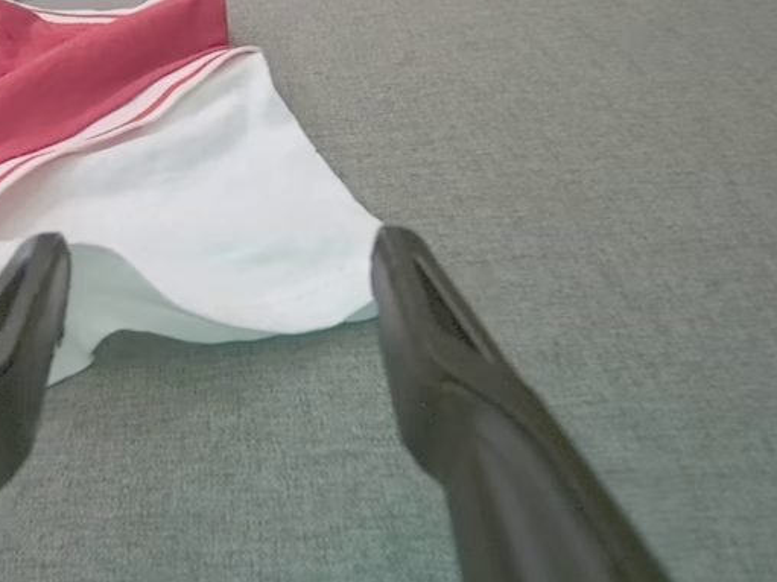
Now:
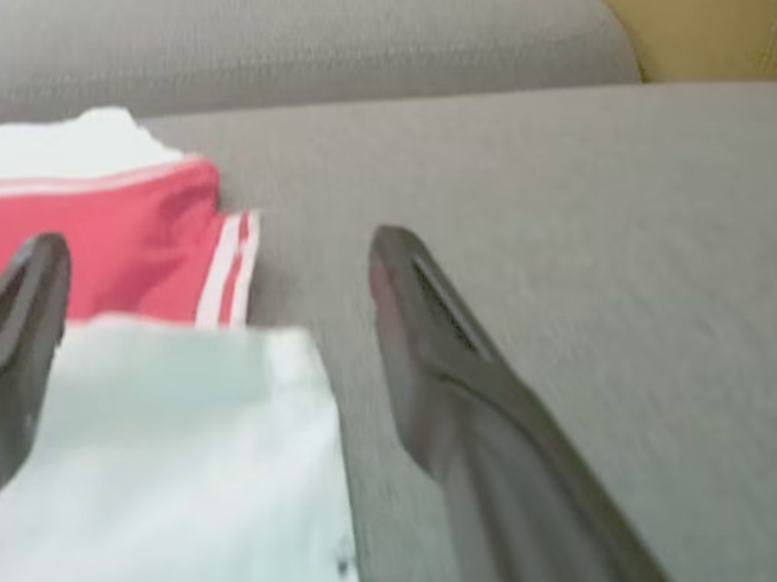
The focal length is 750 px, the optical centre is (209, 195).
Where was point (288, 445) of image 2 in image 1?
[263, 152]
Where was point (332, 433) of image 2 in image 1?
[297, 145]
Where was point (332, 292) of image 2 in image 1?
[298, 67]
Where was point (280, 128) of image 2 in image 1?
out of view
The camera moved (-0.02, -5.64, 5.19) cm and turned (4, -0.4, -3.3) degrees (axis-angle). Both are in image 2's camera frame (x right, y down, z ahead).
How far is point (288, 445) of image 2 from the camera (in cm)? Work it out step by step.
Same point in image 1: (263, 152)
Lens distortion: small
With the camera's turn undone = (263, 152) rotated by (-4, 0.4, 3.3) degrees = (269, 208)
Shift in y = 208 - 445 = -237 px
Pixels from centre = 208 - 195 = 13 px
Depth = (focal length * move down - pixels from centre * move ahead) / shift = (750 * (-5.64) - 13 * 5.19) / (-237) = (-4230 - 67.47) / (-237) = -4297.47 / (-237) = 18.1 cm
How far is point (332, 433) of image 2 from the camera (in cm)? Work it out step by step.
Same point in image 1: (297, 145)
Lens distortion: small
With the camera's turn undone = (297, 145) rotated by (-4, 0.4, 3.3) degrees = (303, 203)
Shift in y = 203 - 433 = -230 px
Pixels from centre = 203 - 195 = 8 px
Depth = (focal length * move down - pixels from centre * move ahead) / shift = (750 * (-5.64) - 8 * 5.19) / (-230) = (-4230 - 41.52) / (-230) = -4271.52 / (-230) = 18.6 cm
